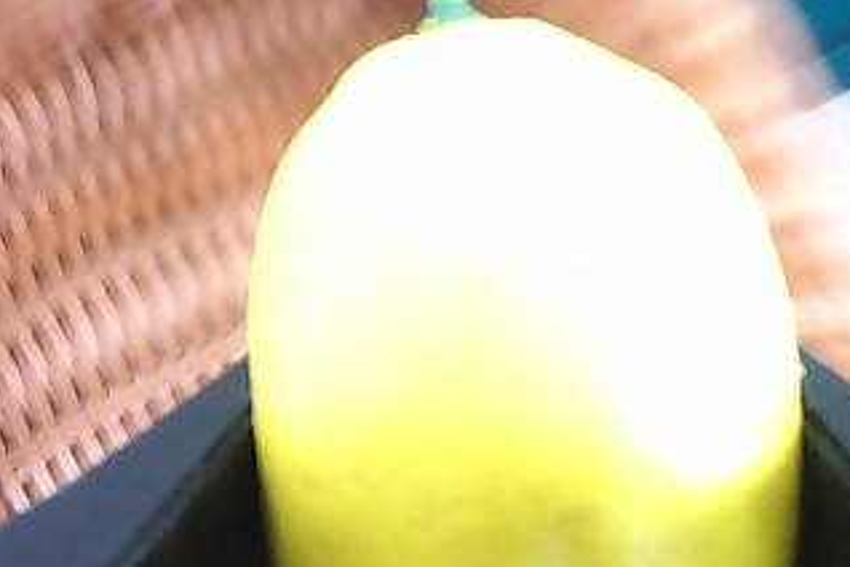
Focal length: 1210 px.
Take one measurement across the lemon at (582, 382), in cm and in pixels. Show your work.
True size ≈ 4.5 cm
Endpoints: (252, 382), (800, 382)
Size in the image = 800 − 252 = 548 px
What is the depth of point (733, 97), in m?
0.221
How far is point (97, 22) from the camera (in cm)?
25.7
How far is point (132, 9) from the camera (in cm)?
25.9
